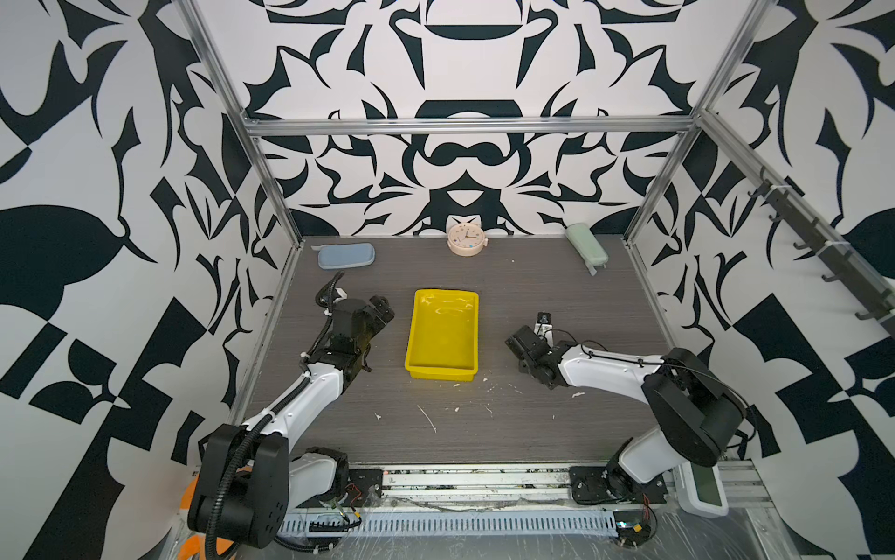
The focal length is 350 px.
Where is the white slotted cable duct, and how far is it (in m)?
(436, 522), 0.718 m
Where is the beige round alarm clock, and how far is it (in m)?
(465, 240), 1.199 m
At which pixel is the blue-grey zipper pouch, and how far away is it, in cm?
(329, 256), 115.2 cm
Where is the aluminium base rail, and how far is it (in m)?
(536, 488), 0.764 m
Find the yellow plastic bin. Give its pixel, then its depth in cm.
(442, 339), 97.8 cm
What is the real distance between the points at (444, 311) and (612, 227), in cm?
67.7
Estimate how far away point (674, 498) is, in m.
0.734
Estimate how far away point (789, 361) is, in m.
0.696
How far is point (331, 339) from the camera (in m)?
0.674
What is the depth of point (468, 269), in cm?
116.2
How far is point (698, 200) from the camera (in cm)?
95.5
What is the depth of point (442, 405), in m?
0.870
